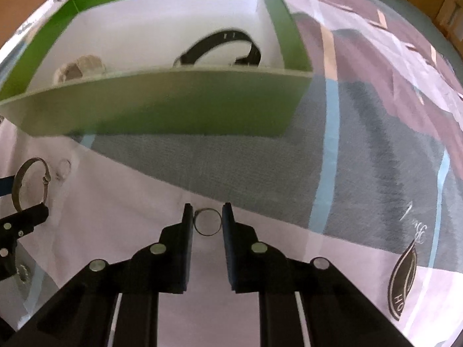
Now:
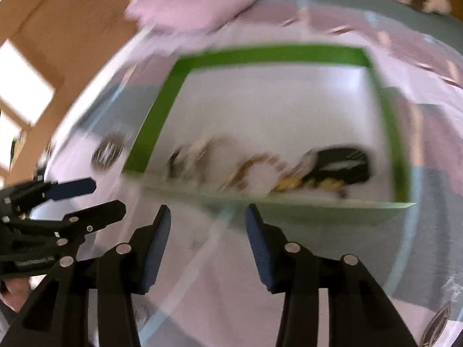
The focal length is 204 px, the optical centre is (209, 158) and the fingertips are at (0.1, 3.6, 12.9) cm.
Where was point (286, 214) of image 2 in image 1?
[150, 105]
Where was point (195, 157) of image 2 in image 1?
[62, 74]
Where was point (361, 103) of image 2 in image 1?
[260, 22]
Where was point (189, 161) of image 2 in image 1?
[56, 76]
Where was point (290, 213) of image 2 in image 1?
[155, 99]
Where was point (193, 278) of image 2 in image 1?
[57, 224]
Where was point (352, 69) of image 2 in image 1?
out of view
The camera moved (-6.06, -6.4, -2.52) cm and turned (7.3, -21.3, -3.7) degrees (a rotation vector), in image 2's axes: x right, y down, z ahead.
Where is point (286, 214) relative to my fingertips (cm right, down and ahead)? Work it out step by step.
In image 1: (150, 105)
Lens distortion: too large to triangulate
Depth by eye ≈ 17.0 cm
Right of the camera ≈ 7.0 cm
Down from the camera ≈ 5.1 cm
Offset = (right, down, depth) − fingertips = (7.0, 5.1, 17.0) − (0.1, 3.6, 12.9) = (6.9, 1.5, 4.1) cm
Would the fingertips close on that exact spot? no
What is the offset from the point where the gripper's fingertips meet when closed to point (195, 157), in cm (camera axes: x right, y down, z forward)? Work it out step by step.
In image 1: (62, 74)
Lens distortion: too large to triangulate
Depth by eye ≈ 22.8 cm
Right of the camera = (x − centre x) × depth / focal length = (195 − 209) × 22.8 / 204 = -1.6 cm
Down from the camera = (y − centre y) × depth / focal length = (157 − 158) × 22.8 / 204 = -0.1 cm
Offset = (right, down, depth) − fingertips = (-1.6, -0.1, 22.8) − (0.1, 3.6, 12.9) = (-1.7, -3.7, 9.9) cm
Would the fingertips close on that exact spot? no
